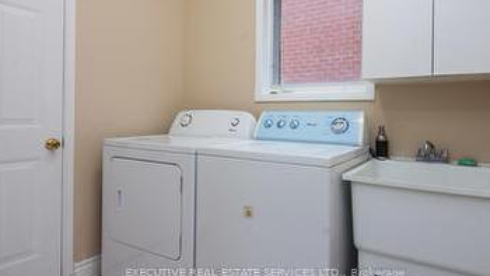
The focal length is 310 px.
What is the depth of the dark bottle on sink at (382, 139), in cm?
171.5
